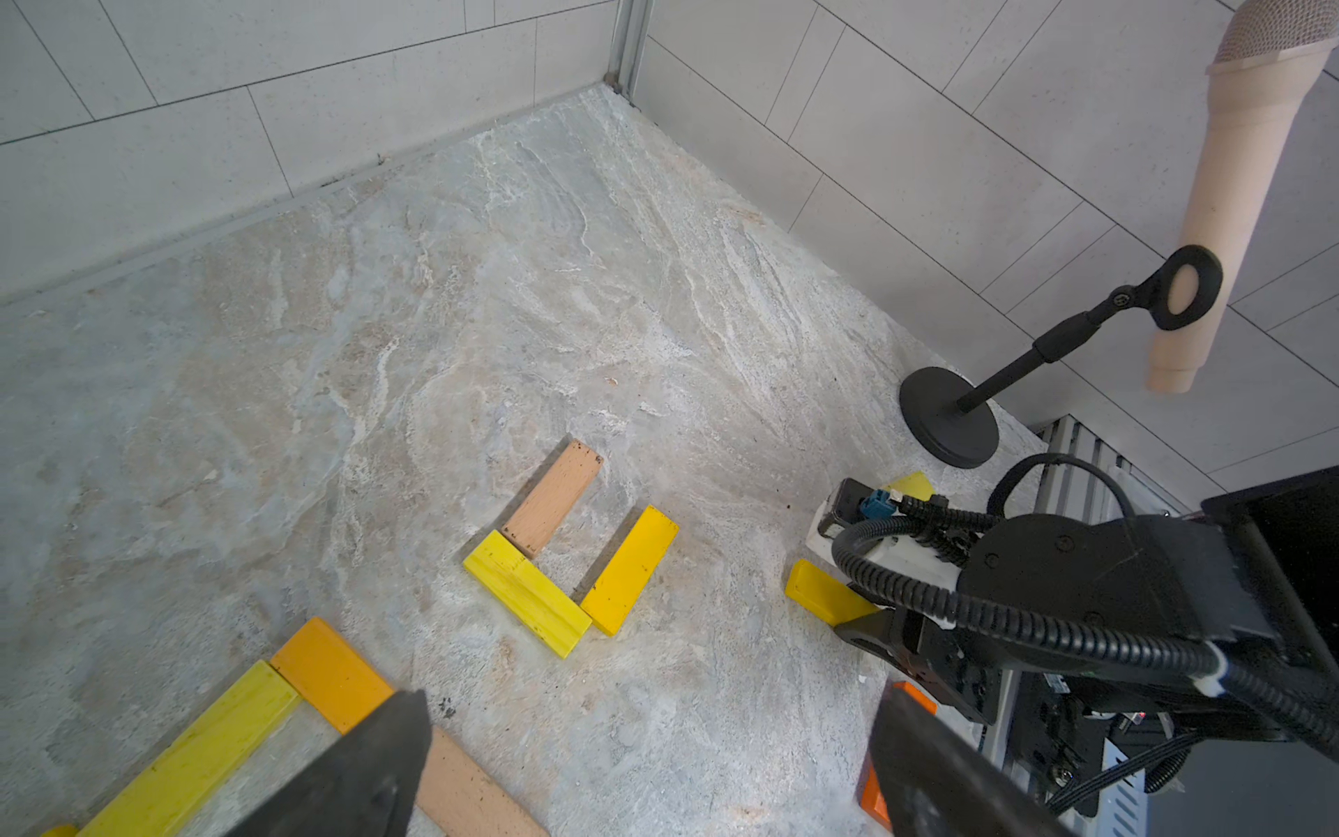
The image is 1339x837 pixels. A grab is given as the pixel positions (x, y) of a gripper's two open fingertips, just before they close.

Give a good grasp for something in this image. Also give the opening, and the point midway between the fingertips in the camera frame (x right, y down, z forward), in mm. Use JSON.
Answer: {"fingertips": [[513, 493], [569, 541]], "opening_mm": 52, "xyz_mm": [-79, 54, 341]}

